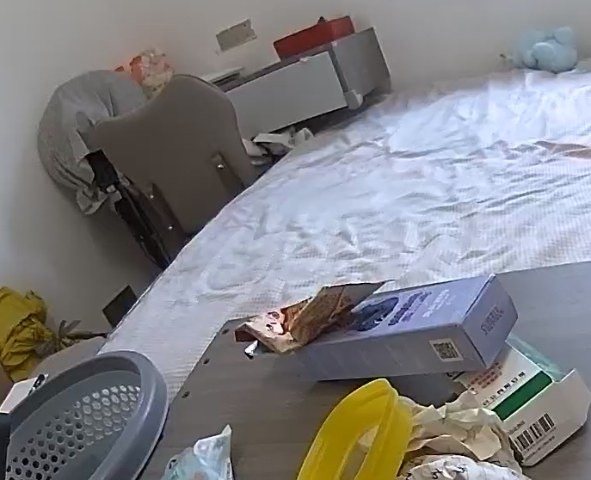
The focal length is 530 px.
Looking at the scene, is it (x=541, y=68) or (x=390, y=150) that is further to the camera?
(x=541, y=68)

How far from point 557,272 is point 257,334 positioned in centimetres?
22.0

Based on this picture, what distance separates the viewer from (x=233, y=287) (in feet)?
2.790

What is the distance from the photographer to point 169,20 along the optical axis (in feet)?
6.855

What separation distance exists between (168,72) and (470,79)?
3.399 ft

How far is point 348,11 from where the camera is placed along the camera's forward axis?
5.978 feet

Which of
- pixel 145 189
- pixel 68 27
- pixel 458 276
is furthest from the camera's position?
pixel 68 27

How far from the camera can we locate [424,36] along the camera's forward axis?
5.750 feet

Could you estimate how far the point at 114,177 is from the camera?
1713mm

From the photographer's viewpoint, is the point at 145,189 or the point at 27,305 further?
the point at 145,189

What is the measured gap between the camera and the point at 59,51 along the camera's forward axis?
6.124ft

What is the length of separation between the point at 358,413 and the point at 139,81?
5.930 ft

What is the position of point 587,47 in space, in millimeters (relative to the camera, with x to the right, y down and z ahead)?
(909, -702, 1501)

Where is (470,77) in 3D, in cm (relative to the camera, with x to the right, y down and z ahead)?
(54.9, -56.9, 166.4)

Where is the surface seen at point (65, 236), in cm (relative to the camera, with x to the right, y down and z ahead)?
(-82.9, -5.5, 178.2)

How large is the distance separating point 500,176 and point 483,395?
63.8 centimetres

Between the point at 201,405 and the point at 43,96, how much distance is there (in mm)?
1786

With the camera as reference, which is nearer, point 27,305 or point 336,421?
point 336,421

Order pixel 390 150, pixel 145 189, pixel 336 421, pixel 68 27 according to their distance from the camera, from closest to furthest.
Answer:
pixel 336 421 → pixel 390 150 → pixel 145 189 → pixel 68 27

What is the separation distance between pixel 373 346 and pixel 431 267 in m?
0.361

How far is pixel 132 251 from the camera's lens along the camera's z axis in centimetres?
202.5

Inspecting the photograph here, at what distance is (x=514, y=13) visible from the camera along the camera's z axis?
62.10 inches

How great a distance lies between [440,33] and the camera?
172.4 cm
